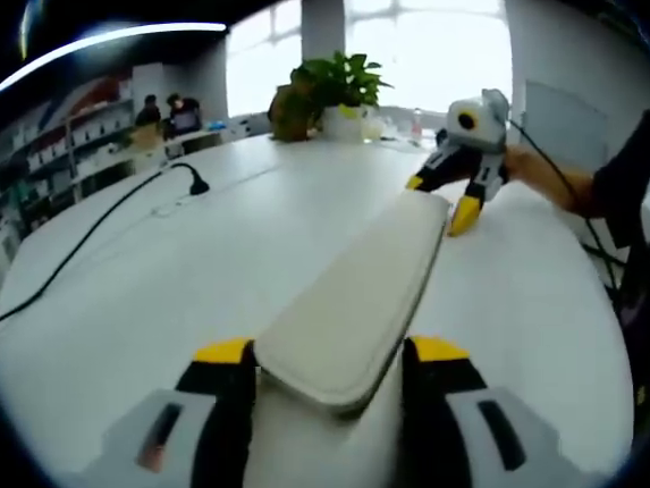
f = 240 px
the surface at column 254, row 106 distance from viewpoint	3.037 metres
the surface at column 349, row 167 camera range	0.461 metres
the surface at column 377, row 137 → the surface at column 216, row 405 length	0.922 metres
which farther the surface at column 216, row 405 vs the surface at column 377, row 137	The surface at column 377, row 137
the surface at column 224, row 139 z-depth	2.730 metres
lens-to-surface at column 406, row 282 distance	0.134 metres
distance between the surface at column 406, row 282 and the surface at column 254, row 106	3.748 metres
